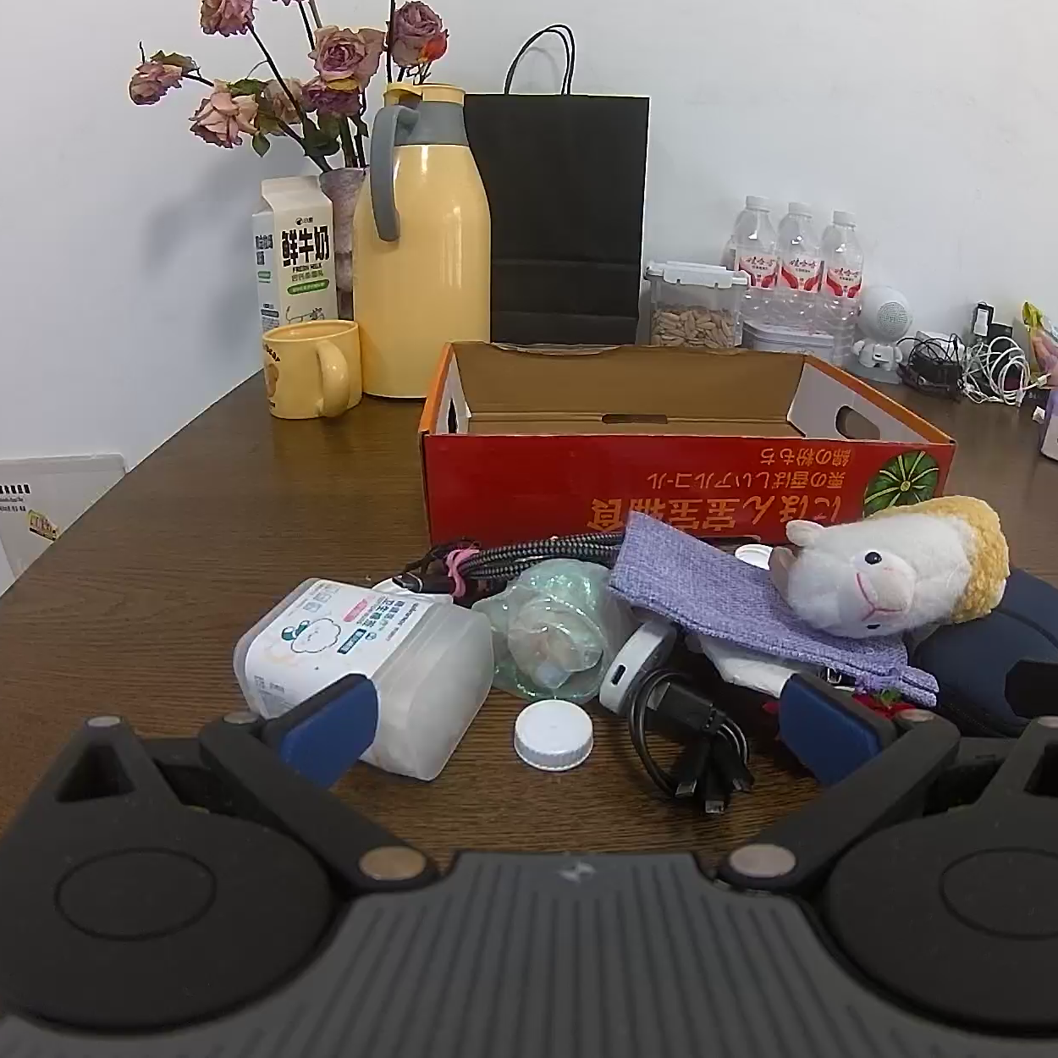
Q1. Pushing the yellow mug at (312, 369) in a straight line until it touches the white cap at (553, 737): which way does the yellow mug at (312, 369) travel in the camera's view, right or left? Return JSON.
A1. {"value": "right"}

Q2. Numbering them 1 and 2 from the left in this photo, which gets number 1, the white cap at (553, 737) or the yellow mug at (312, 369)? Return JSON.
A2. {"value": "the yellow mug"}

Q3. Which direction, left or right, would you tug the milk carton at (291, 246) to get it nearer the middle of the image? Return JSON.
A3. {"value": "right"}

